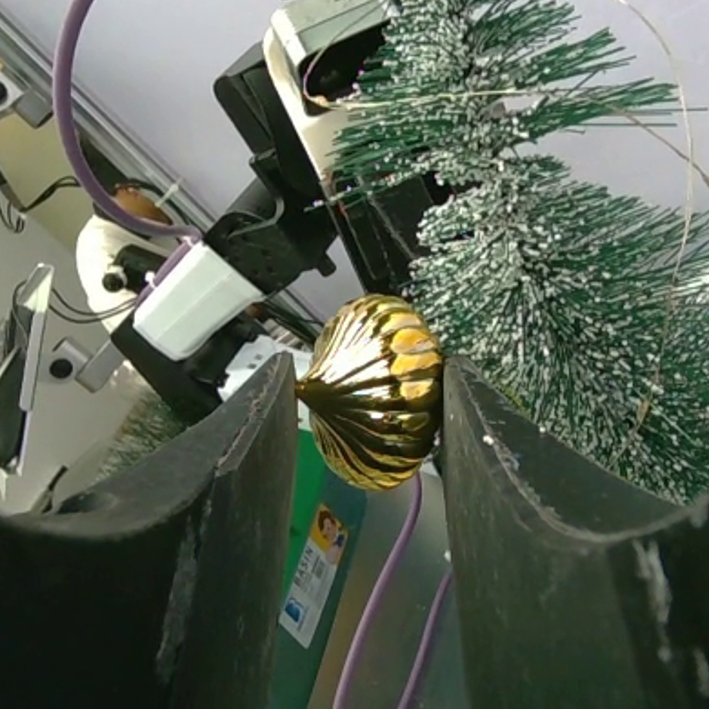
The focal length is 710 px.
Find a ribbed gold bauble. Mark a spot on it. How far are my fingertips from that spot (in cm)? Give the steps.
Where the fingertips would meet: at (364, 373), depth ≈ 14.9 cm
Ribbed gold bauble: at (375, 402), depth ≈ 13.3 cm
Ahead = object depth - fingertip depth = 13.3 - 14.9 = -1.6 cm
Right of the fingertips ≈ 0.2 cm
Down from the fingertips ≈ 0.3 cm
Distance = √(ahead² + right² + down²) = √((-1.6)² + 0.2² + 0.3²) = 1.6 cm
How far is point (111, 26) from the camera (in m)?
0.727
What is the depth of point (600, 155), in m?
0.702
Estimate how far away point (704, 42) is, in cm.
62.9
